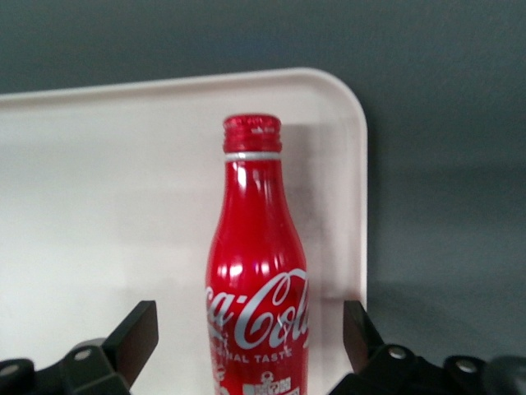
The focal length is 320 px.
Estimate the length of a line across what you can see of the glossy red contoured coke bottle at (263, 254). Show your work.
True size ≈ 4.7 cm
Edge pixels: (209, 254), (303, 254)
Size in the image = 303 − 209 = 94 px
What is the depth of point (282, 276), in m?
0.15
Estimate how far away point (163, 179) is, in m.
0.20
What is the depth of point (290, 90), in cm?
18.7
